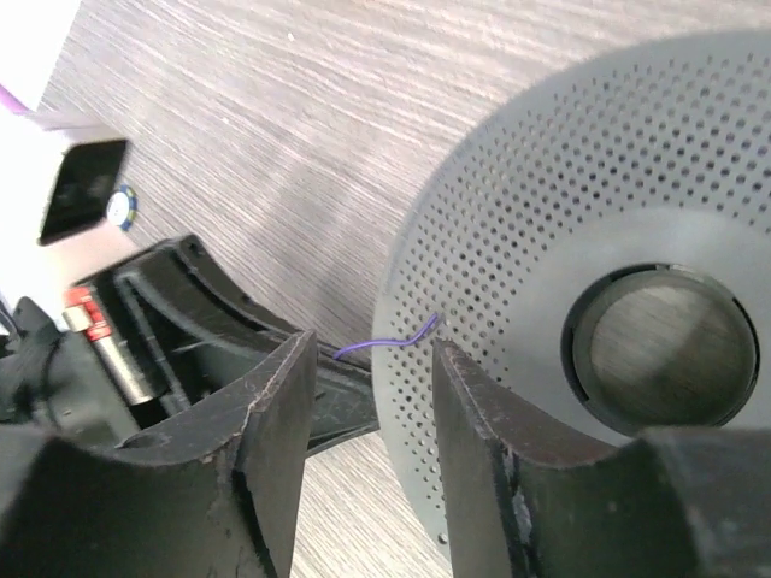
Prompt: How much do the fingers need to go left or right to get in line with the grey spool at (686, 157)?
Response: For the grey spool at (686, 157): 95 millimeters right.

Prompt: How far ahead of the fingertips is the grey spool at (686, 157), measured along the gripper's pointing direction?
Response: Roughly 50 millimeters ahead of the tips.

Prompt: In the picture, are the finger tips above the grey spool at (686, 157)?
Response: No.

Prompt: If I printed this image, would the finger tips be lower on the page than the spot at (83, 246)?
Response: Yes.

